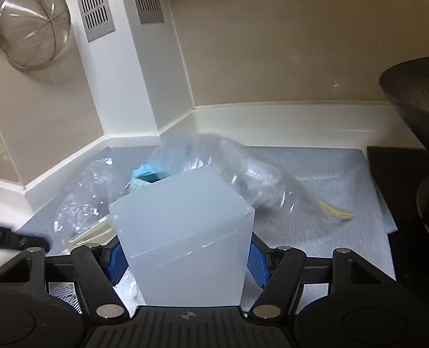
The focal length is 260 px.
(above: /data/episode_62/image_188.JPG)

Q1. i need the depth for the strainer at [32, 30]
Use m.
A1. 0.327m

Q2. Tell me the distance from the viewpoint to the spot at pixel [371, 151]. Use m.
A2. 0.372m

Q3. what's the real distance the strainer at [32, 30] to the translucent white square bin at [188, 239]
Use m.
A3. 0.463m

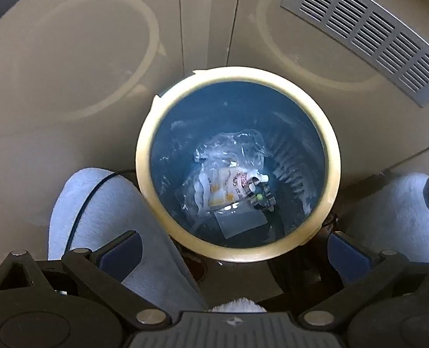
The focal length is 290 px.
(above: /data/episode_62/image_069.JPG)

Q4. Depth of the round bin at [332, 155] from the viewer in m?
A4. 0.398m

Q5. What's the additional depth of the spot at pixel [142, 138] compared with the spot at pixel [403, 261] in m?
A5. 0.306m

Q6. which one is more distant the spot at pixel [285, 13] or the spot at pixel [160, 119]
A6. the spot at pixel [160, 119]

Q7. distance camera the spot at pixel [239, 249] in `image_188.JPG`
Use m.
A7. 0.114m

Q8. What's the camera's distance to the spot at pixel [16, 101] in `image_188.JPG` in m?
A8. 0.356m

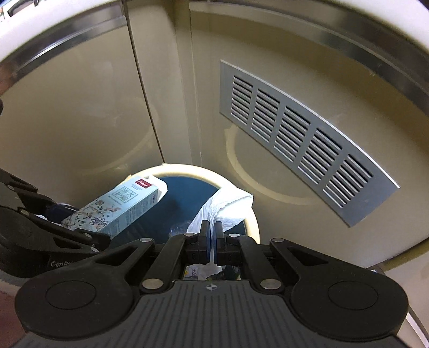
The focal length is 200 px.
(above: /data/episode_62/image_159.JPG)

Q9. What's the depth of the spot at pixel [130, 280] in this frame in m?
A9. 0.062m

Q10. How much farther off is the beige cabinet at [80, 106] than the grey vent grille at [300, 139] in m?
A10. 0.041m

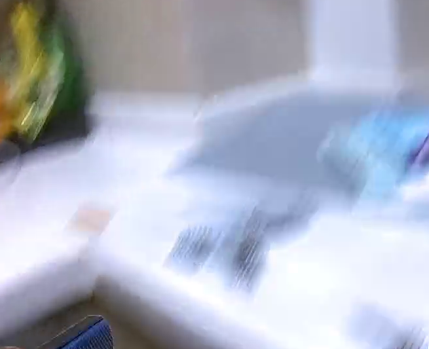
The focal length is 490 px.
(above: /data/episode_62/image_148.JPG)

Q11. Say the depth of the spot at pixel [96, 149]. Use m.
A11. 0.771m

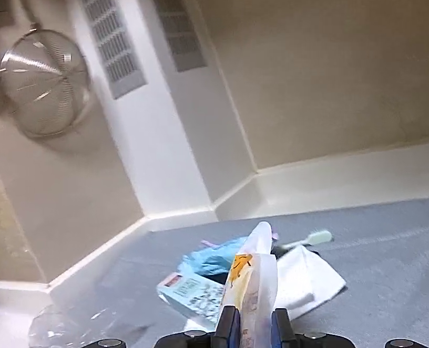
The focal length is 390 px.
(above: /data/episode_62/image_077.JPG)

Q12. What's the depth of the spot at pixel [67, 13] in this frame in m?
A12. 0.611m

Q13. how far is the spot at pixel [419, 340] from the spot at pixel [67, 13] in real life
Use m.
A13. 0.679m

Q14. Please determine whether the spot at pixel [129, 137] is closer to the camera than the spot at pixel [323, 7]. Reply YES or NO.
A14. NO

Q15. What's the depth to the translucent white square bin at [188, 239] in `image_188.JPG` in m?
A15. 0.101m

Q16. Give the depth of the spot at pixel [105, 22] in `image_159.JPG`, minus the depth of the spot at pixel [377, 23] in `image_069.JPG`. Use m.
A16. -0.081m

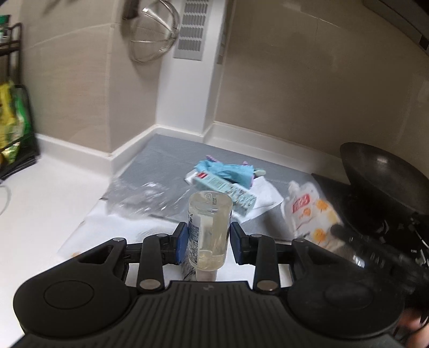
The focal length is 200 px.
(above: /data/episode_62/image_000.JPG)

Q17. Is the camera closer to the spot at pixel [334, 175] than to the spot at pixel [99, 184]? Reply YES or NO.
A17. NO

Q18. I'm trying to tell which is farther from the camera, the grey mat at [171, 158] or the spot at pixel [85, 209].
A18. the grey mat at [171, 158]

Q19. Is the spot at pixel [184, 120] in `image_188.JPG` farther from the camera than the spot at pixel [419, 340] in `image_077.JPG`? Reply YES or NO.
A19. YES

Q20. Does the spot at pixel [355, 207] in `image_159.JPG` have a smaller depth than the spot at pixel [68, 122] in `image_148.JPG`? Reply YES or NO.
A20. YES

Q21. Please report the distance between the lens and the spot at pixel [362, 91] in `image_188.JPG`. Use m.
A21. 0.430m

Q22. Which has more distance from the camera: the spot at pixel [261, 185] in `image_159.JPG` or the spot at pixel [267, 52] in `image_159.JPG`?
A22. the spot at pixel [261, 185] in `image_159.JPG`

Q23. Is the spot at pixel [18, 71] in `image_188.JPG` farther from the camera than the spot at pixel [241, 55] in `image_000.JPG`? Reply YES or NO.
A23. NO

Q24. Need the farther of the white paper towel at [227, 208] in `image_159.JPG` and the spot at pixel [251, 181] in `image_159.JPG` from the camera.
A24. the spot at pixel [251, 181] in `image_159.JPG`

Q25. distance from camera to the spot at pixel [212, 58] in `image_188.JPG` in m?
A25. 0.518m

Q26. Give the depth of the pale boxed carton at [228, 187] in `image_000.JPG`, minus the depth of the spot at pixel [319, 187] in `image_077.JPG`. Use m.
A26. -0.215m

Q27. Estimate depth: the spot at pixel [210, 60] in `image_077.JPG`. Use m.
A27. 0.654m

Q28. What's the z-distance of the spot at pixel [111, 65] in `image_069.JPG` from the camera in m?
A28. 0.273m

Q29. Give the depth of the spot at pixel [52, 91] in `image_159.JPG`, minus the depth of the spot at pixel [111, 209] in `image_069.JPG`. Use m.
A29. -0.103m

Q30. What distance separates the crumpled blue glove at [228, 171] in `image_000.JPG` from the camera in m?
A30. 0.439m

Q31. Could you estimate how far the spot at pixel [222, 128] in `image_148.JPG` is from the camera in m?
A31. 0.639m

